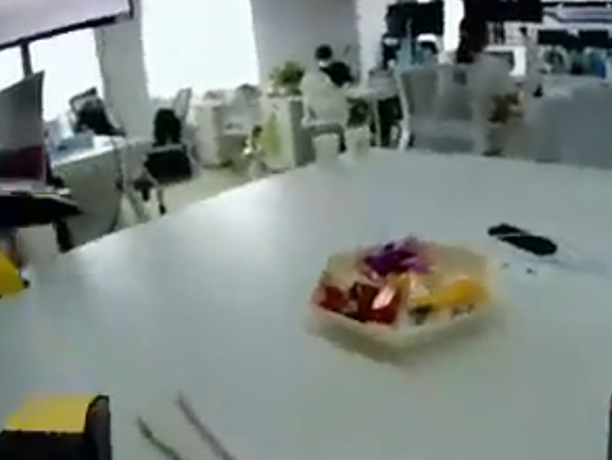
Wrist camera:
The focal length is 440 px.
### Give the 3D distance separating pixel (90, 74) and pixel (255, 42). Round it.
2.32 m

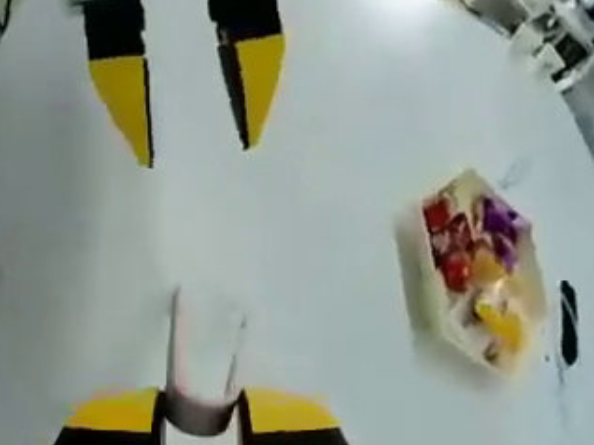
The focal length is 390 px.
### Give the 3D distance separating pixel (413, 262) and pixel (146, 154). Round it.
0.27 m

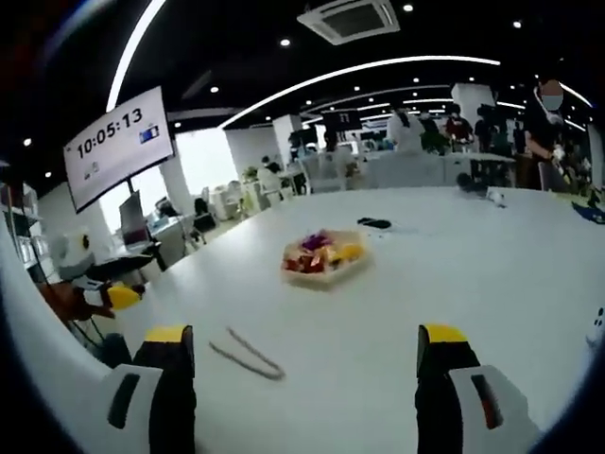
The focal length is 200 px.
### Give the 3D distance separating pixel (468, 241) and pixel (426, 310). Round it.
0.26 m

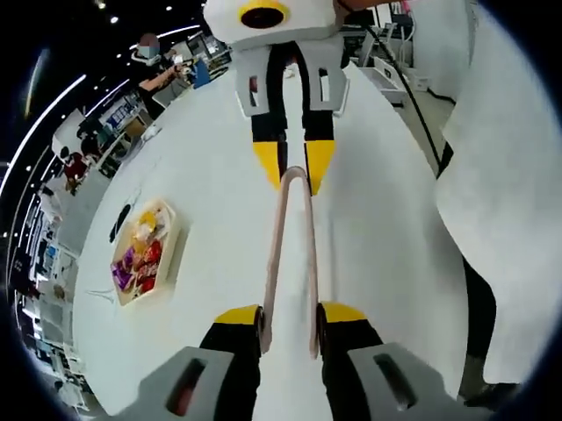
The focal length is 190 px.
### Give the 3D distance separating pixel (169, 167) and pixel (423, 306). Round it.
0.69 m

